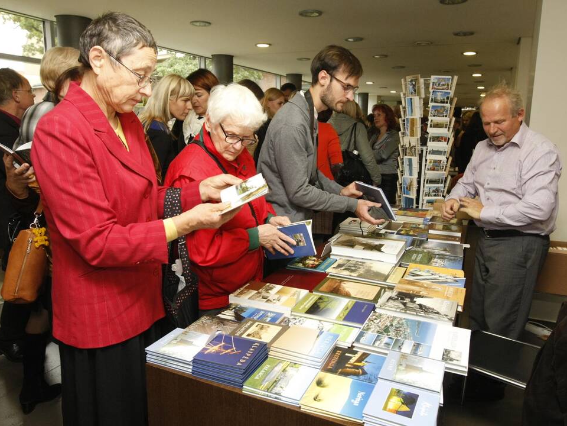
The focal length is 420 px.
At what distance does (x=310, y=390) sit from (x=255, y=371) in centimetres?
18

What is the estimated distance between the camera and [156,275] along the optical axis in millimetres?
1458

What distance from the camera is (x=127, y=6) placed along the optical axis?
16.7 feet

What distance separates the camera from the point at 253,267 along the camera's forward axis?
5.86 feet

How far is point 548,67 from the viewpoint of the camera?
307cm

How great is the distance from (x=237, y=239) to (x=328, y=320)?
1.52 feet

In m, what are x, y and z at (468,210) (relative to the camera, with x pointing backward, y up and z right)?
(-2.36, 0.02, 1.06)

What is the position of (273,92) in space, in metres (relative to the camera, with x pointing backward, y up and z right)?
(-4.30, 1.24, -0.10)

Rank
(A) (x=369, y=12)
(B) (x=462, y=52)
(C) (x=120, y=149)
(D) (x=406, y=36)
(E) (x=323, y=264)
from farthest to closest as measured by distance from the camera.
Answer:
(B) (x=462, y=52)
(D) (x=406, y=36)
(A) (x=369, y=12)
(E) (x=323, y=264)
(C) (x=120, y=149)

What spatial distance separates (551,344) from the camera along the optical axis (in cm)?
125

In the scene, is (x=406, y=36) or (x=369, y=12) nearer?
(x=369, y=12)

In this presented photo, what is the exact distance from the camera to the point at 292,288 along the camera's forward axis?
65.9 inches

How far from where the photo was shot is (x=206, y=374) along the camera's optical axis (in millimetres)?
1194

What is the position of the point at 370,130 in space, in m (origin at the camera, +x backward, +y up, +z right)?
(-6.57, 1.30, 1.37)

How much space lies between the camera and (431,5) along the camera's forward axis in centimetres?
483

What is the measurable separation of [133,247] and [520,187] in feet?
6.83

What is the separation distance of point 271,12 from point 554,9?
3258mm

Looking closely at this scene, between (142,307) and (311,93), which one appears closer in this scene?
(142,307)

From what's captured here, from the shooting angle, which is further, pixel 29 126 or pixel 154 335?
pixel 29 126

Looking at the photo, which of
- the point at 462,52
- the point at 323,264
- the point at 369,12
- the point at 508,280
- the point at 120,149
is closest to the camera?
the point at 120,149

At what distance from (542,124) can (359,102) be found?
13.3 meters

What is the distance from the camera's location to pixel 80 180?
113 cm

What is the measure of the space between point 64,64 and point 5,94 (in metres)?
1.31
